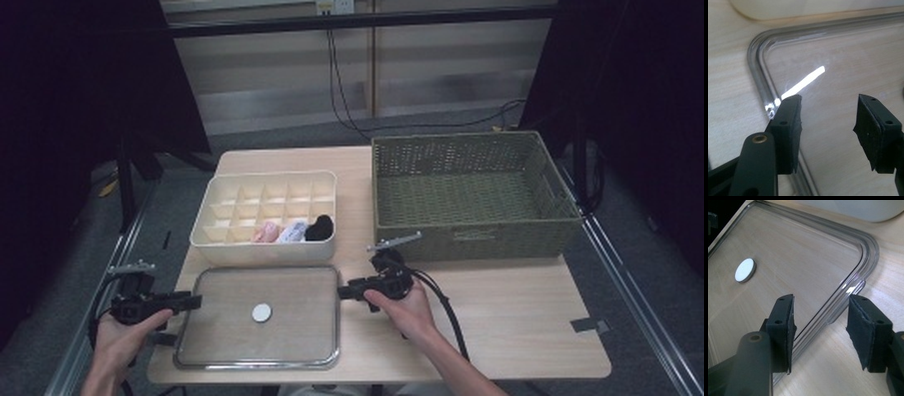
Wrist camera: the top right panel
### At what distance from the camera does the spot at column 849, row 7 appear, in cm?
Roughly 19.0 cm.

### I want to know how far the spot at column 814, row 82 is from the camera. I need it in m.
Approximately 0.152 m.

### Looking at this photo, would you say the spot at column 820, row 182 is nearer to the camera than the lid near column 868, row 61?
yep

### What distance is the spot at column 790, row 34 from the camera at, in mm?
Depth: 161 mm.

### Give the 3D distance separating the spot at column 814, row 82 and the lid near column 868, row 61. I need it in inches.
Looks like 2.6 in.

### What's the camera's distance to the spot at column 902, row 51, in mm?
Close to 203 mm.

